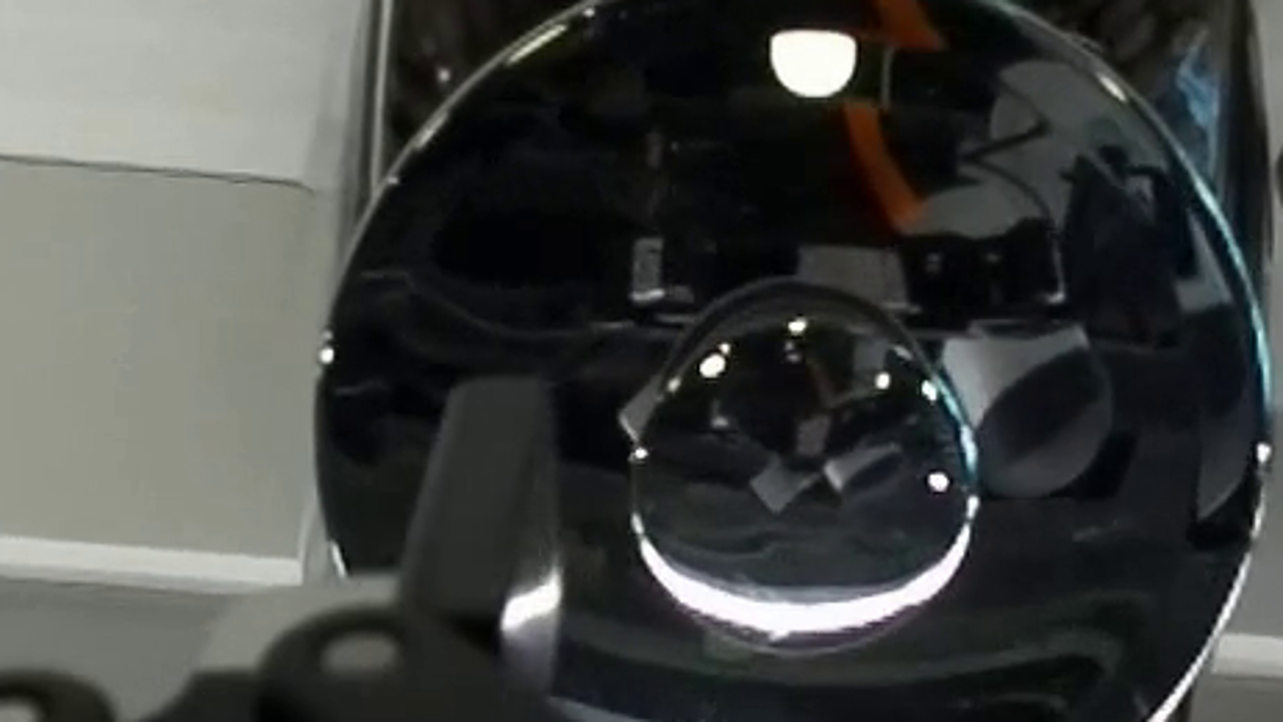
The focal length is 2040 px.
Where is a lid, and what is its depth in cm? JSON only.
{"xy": [795, 209], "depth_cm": 26.1}
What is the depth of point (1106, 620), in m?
0.269
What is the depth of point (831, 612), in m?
0.264
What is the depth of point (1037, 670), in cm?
26.9
